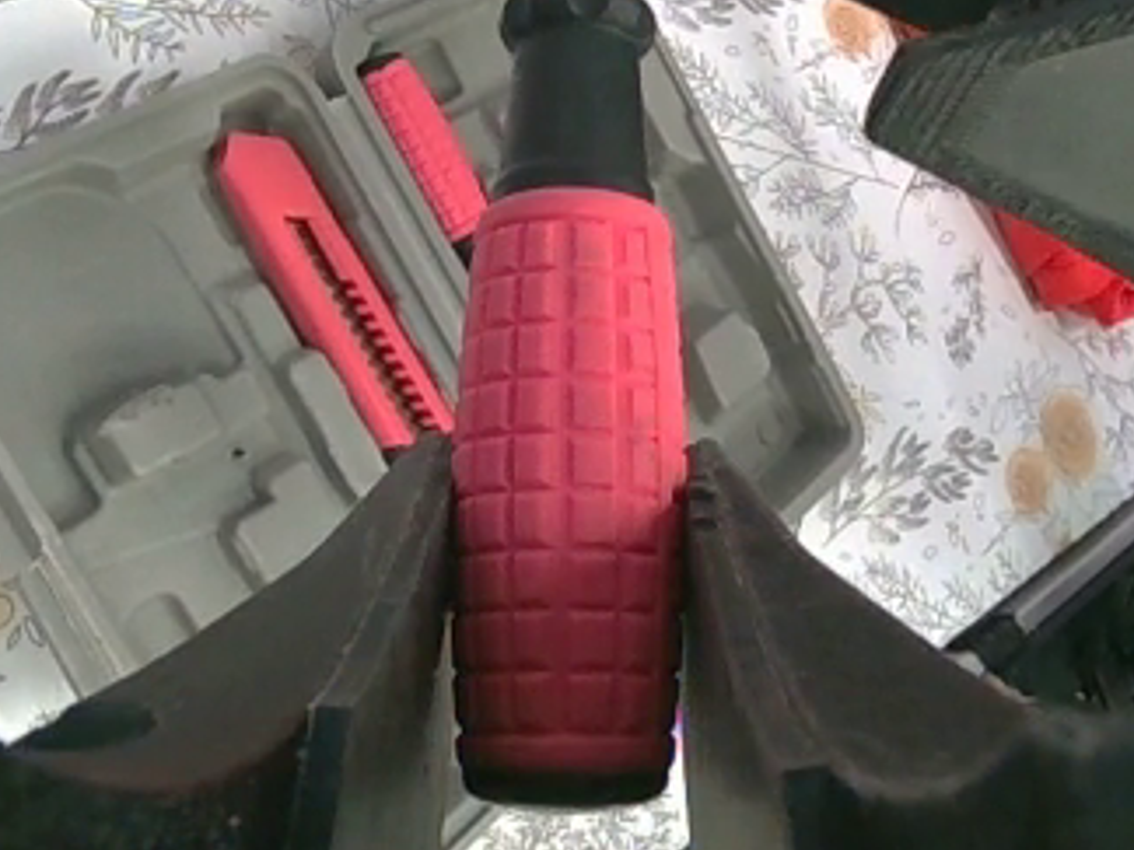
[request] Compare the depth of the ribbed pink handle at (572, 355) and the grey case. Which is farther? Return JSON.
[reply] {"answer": "grey case"}
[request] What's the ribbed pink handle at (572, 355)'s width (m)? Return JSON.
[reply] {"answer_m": 0.020}
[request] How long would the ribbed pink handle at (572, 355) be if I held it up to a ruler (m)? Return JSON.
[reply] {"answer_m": 0.054}
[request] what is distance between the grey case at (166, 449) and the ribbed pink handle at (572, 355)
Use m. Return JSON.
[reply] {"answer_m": 0.223}
